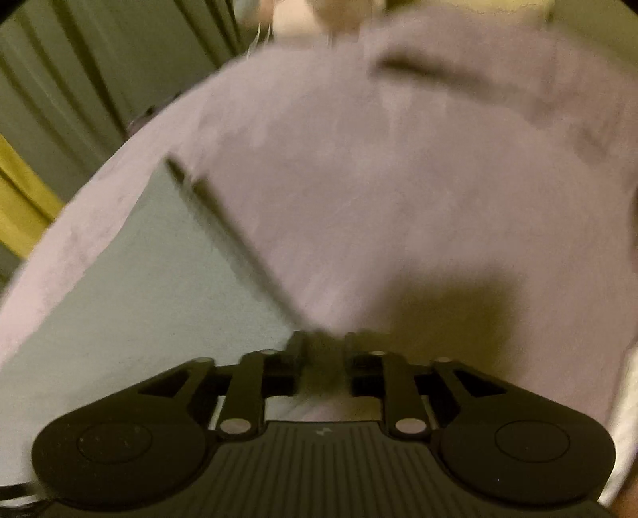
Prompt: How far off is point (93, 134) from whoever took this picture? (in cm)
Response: 78.7 cm

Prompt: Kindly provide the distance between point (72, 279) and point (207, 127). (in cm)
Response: 27.0 cm

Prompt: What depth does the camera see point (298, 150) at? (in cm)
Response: 28.2 cm

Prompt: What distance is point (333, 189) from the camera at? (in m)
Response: 0.245 m

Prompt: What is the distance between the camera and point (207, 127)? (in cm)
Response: 35.3 cm

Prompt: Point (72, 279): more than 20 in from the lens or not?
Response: no

